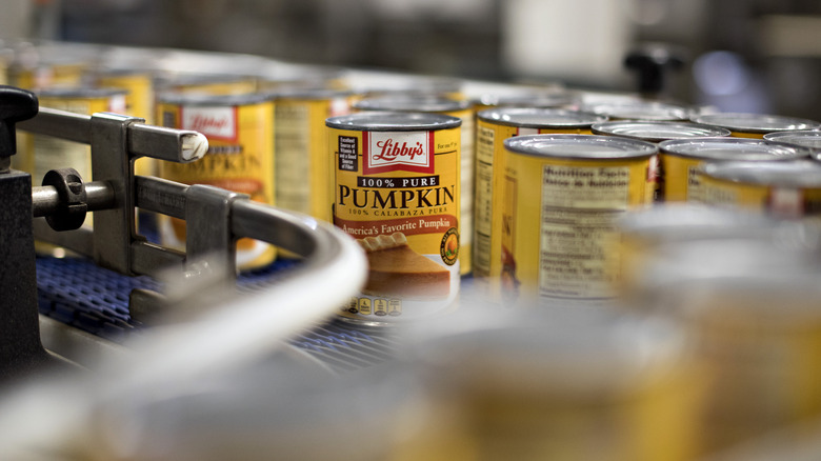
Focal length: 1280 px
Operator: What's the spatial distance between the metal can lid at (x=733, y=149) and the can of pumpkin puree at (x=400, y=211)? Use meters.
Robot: Approx. 0.179 meters
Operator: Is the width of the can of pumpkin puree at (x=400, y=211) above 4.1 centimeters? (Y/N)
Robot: Y
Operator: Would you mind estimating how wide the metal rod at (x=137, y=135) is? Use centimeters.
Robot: Approx. 1.6 centimeters
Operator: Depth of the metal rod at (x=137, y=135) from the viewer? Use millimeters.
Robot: Approx. 701 millimeters
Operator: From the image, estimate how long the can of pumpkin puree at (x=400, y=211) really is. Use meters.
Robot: Approx. 0.113 meters
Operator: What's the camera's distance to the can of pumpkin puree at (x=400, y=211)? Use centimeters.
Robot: Approx. 69.2 centimeters
